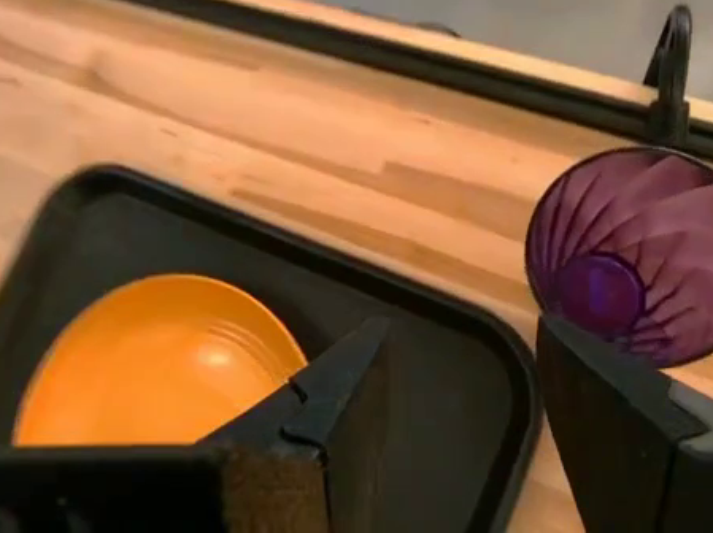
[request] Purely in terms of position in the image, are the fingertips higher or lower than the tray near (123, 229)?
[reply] lower
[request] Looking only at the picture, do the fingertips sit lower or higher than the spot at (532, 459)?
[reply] higher
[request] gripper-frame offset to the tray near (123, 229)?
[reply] 271mm left, 85mm down, 327mm forward
